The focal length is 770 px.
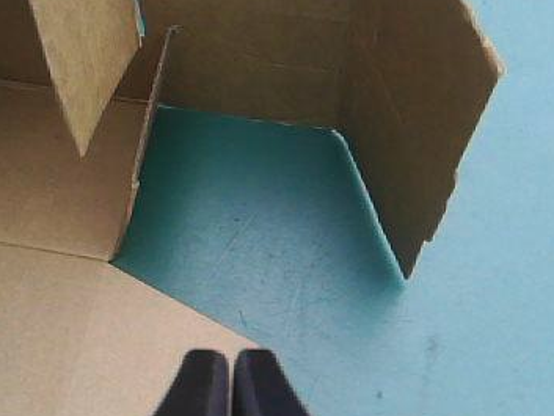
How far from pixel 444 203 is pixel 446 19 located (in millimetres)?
82

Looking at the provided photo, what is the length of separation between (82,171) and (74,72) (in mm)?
104

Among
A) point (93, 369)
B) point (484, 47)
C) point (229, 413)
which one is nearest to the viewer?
point (229, 413)

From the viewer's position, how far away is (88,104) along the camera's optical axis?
357mm

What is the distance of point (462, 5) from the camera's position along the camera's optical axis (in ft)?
0.919

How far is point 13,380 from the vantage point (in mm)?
379

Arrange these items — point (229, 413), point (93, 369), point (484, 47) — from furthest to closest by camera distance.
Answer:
1. point (93, 369)
2. point (484, 47)
3. point (229, 413)

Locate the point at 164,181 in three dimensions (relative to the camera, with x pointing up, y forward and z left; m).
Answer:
(0.015, 0.427, 0.063)

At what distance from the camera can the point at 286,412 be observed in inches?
3.85

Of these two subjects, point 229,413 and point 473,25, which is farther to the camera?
point 473,25

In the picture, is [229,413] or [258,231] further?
[258,231]

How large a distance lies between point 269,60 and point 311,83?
1.06 inches

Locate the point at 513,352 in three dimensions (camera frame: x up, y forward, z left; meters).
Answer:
(-0.071, 0.395, -0.116)

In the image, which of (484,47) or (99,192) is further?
(99,192)

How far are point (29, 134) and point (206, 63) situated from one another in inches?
4.44

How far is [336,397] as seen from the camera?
0.382m

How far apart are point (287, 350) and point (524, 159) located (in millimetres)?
170

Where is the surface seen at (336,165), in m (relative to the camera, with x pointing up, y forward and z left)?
(0.024, 0.434, -0.033)

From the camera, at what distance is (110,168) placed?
42.8 cm

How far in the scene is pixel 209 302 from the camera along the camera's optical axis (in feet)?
1.311

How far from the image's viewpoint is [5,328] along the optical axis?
15.36 inches

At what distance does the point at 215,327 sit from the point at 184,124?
0.121 m

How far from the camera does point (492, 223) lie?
1.387 feet
